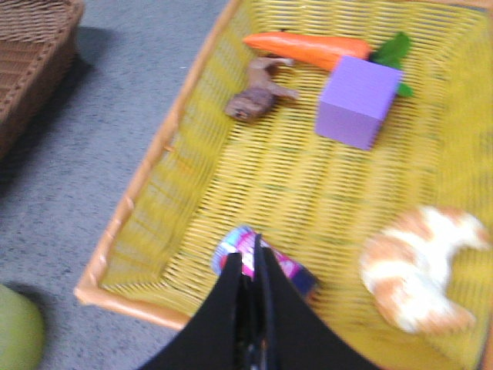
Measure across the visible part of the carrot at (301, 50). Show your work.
Real size ≈ 12.9 cm
Endpoints: (250, 46), (367, 56)
Apparent size = √((367 - 250)² + (56 - 46)²) = 117 px
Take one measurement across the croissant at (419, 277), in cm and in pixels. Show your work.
Real size ≈ 9.3 cm
Endpoints: (408, 332), (434, 208)
Apparent size = √((434 - 408)² + (332 - 208)²) = 127 px
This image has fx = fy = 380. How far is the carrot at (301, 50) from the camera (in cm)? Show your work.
Distance = focal length × real size / apparent size = 380 × 12.9 / 117 = 41.9 cm
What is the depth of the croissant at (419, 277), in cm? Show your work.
Distance = focal length × real size / apparent size = 380 × 9.3 / 127 = 27.8 cm
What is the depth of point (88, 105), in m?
0.477
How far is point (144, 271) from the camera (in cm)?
31.8
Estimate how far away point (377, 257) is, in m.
0.286
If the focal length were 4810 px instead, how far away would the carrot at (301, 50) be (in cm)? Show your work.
Distance = focal length × real size / apparent size = 4810 × 12.9 / 117 = 530.3 cm
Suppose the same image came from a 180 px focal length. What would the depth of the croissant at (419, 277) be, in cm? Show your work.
Distance = focal length × real size / apparent size = 180 × 9.3 / 127 = 13.2 cm
